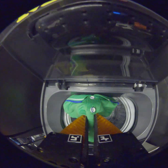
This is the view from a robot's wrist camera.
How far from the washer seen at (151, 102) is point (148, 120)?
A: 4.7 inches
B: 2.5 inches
B
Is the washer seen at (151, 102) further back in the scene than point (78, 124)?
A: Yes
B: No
A
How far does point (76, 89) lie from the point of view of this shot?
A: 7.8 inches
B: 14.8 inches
A
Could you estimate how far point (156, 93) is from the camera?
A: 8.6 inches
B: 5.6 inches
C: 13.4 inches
B
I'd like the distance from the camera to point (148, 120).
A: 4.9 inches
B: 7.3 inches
A
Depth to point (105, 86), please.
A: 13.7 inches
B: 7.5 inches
B
